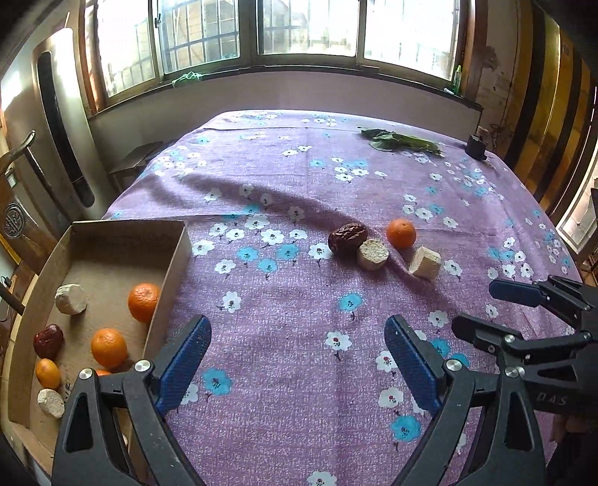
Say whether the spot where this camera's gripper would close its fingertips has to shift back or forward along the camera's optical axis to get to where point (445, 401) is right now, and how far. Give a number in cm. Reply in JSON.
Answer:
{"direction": "back", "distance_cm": 8.1}

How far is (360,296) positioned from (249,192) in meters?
0.185

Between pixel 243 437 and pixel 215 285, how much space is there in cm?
13.8

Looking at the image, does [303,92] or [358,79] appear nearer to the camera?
[358,79]

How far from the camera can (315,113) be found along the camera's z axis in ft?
1.839

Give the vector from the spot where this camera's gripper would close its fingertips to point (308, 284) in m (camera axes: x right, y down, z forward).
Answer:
(0.010, -0.005, 0.079)

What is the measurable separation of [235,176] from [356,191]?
18.4 cm

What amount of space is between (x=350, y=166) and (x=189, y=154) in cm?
31.2

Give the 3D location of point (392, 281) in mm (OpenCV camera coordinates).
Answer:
(92, 29, 211)

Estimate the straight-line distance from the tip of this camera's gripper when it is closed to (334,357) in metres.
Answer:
0.063

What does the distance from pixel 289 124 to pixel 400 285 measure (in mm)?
461

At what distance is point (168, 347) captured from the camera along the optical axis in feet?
0.254

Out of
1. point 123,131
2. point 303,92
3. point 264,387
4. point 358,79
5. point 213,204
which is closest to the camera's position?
point 264,387

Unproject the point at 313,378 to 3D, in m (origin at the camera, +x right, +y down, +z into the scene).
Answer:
(0.011, 0.094, 0.153)

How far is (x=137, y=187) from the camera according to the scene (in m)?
0.313

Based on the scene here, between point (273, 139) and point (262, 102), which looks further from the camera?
point (262, 102)

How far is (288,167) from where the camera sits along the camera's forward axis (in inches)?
13.68

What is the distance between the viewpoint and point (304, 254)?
0.762 ft

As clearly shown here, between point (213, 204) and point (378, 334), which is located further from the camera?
point (213, 204)

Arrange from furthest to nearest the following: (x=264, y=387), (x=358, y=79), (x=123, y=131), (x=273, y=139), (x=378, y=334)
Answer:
(x=123, y=131) → (x=358, y=79) → (x=273, y=139) → (x=378, y=334) → (x=264, y=387)

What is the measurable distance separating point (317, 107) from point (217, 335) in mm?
1239

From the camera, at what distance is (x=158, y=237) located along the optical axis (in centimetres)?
22.0

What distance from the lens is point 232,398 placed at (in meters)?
0.141

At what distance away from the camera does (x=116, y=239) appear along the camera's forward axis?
0.220 m

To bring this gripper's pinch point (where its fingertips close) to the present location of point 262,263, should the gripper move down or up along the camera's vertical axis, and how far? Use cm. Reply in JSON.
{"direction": "up", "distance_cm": 2.4}

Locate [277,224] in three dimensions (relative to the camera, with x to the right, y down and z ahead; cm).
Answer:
(-2.4, -3.2, 26.3)

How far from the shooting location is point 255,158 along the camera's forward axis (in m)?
0.373
